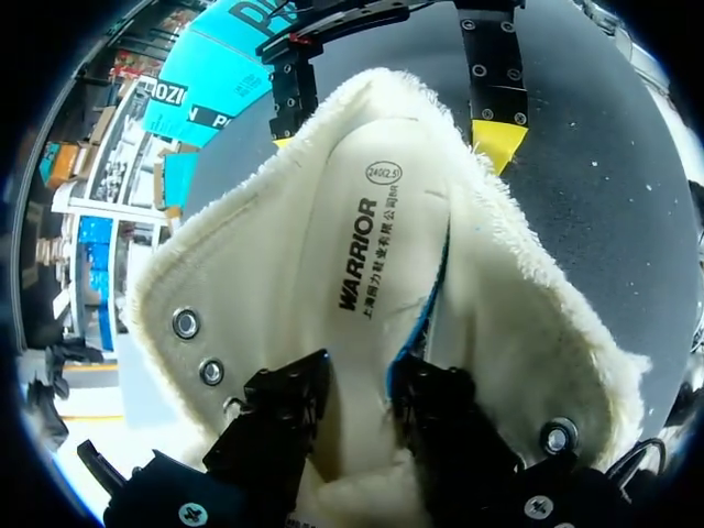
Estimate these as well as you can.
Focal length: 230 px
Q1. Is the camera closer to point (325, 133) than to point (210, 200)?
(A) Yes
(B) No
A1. A

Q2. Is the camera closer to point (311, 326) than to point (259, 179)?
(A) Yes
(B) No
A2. B

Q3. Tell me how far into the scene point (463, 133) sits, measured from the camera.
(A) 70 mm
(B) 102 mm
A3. B

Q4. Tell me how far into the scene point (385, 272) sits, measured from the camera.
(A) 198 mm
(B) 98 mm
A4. B

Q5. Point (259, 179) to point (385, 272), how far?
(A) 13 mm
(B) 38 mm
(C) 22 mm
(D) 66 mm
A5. D

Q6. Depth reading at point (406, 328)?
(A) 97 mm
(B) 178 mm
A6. A

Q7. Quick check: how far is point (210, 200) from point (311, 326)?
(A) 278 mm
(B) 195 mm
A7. A

